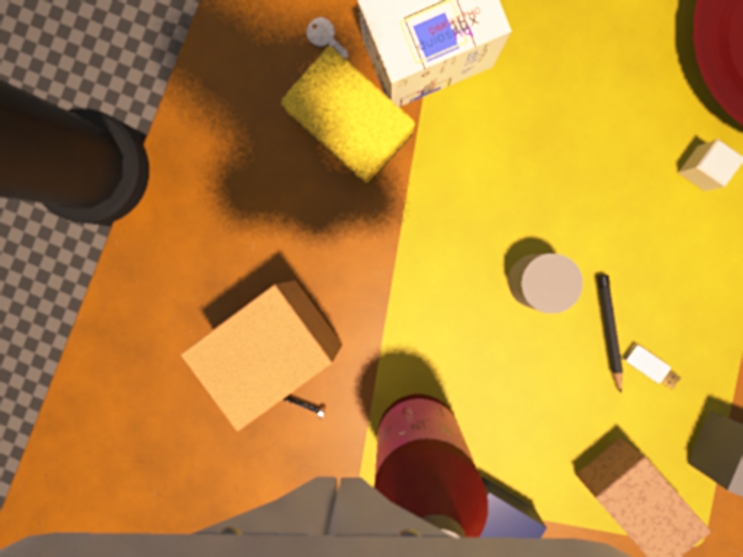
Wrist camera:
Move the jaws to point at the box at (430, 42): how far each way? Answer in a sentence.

To point right at the box at (430, 42), I need to shift 1.9 inches right and 8.6 inches up.

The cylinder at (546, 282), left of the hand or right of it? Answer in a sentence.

To grasp the cylinder at (546, 282), the jaws have to slide right.

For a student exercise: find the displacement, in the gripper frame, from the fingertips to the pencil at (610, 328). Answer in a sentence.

The arm brings its fingertips to the pencil at (610, 328) by translating the gripper 7.6 inches right, 0.8 inches up and 9.1 inches forward.

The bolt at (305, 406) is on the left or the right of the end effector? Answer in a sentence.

Compared with the jaws, the bolt at (305, 406) is off to the left.

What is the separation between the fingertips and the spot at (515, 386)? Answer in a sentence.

Measured from the fingertips, the spot at (515, 386) is 10.8 inches away.

